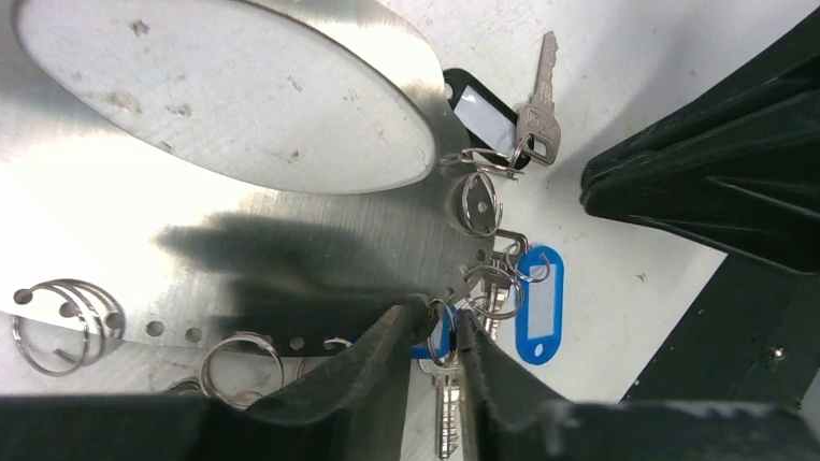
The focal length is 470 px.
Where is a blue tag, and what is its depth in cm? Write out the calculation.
Location: (537, 319)
Endpoints: (537, 364), (542, 246)
Span in pixels = √((542 − 537)² + (364 − 246)²) = 118 px
Actual span ≈ 4.9 cm
Depth = focal length × actual span / span in pixels = 470 × 4.9 / 118 = 19.5 cm
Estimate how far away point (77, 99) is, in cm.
11.7
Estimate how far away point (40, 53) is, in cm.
11.3
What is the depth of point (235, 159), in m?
0.135
